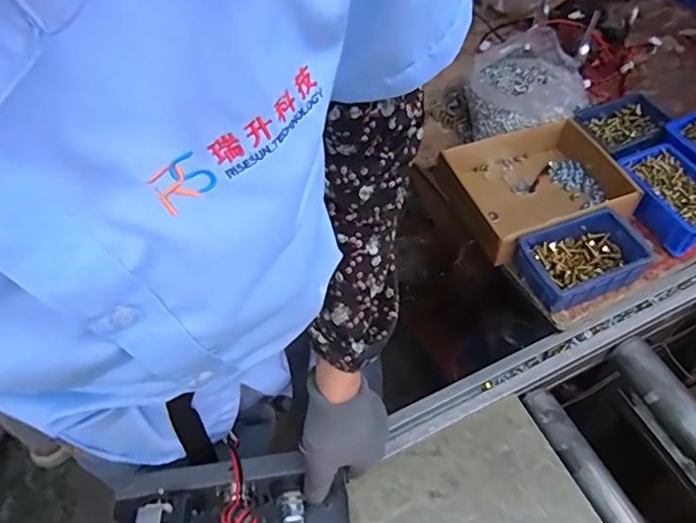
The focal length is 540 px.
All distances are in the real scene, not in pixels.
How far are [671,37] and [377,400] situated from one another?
95.2cm

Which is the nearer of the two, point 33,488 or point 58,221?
point 58,221

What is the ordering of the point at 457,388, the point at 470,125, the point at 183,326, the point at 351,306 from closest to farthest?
the point at 183,326 < the point at 351,306 < the point at 457,388 < the point at 470,125

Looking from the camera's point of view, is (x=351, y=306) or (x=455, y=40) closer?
(x=455, y=40)

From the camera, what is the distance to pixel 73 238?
0.207 m

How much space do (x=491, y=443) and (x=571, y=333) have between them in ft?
0.565

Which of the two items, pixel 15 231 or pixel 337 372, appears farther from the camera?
pixel 337 372

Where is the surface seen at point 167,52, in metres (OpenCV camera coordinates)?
(-0.060, -0.071, 0.190)

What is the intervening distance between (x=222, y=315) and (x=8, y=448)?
141.8cm

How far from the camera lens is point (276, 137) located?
0.225 m

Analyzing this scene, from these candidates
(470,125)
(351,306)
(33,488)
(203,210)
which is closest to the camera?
(203,210)

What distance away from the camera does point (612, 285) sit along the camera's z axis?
628 mm

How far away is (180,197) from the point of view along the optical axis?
221 mm

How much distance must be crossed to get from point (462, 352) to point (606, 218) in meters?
0.585

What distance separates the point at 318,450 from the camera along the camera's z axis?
458 mm

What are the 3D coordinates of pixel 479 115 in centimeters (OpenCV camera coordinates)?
(19.8, -22.0, 79.6)

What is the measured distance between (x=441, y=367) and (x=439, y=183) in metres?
0.593

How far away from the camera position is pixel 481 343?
1.137 metres

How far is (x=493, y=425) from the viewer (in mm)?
575

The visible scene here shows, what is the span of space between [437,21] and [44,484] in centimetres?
144.1

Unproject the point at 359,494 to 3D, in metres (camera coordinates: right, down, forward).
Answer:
(0.012, 0.234, 0.538)

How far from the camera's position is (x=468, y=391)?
60.7cm

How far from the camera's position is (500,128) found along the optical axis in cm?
77.4
